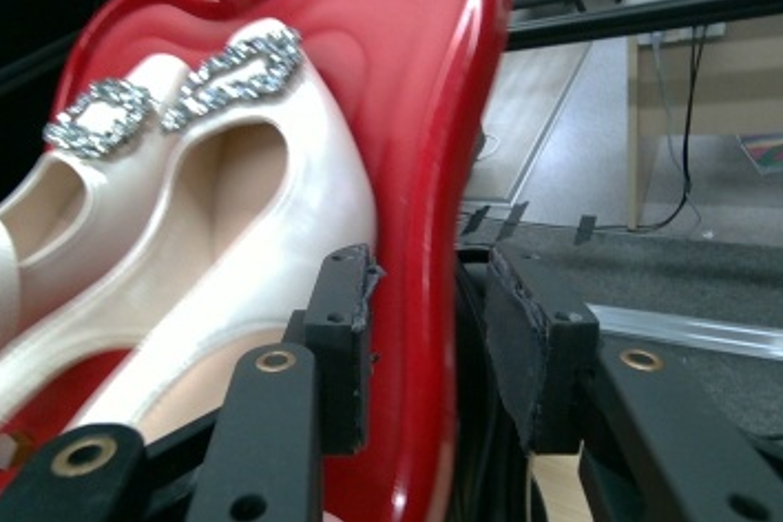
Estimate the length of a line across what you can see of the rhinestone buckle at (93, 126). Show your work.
Real size ≈ 4.2 cm
Endpoints: (67, 151), (139, 86)
Size in pixels = √((139 - 67)² + (151 - 86)²) = 97 px
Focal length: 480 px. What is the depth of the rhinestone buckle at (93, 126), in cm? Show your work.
Distance = focal length × real size / size in pixels = 480 × 4.2 / 97 = 20.8 cm
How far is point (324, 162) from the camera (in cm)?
15.8
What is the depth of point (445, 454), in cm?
14.1
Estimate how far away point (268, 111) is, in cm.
17.4
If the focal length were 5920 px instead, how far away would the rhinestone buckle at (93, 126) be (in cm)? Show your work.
Distance = focal length × real size / size in pixels = 5920 × 4.2 / 97 = 256.3 cm
